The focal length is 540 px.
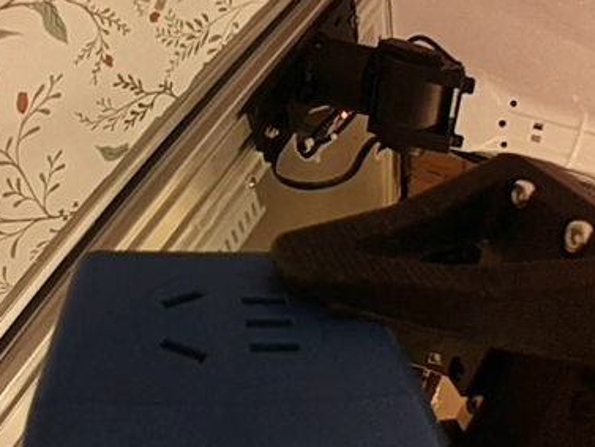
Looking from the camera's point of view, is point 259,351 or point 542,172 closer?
point 259,351

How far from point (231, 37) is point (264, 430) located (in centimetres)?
35.3

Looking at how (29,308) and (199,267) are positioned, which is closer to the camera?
(199,267)

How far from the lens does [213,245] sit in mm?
442

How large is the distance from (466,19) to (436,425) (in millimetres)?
647

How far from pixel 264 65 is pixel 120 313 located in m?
0.363

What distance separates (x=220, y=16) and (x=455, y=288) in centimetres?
31.9

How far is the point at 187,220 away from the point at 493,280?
12.95 inches

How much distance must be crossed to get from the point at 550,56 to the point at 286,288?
64.3 cm

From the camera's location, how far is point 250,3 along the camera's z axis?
0.382 m

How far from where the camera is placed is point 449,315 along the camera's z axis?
89 mm

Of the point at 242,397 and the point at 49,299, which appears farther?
the point at 49,299

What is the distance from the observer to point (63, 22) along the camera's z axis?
24.3cm

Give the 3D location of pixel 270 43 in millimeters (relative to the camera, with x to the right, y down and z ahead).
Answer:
(-20, -150, 432)

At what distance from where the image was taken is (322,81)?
0.464 metres

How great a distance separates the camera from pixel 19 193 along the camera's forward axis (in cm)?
25.2

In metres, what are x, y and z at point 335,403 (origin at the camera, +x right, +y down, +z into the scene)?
(0.006, 0.025, 0.073)

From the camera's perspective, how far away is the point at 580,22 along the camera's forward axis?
54.6cm

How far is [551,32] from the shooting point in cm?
57.7

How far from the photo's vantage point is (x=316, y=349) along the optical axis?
83mm

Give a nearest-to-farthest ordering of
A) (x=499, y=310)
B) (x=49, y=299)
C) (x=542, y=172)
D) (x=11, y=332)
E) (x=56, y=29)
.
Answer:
(x=499, y=310)
(x=542, y=172)
(x=56, y=29)
(x=11, y=332)
(x=49, y=299)

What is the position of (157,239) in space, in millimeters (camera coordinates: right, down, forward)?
(-99, 11, 370)

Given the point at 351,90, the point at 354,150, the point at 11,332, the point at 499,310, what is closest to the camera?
the point at 499,310
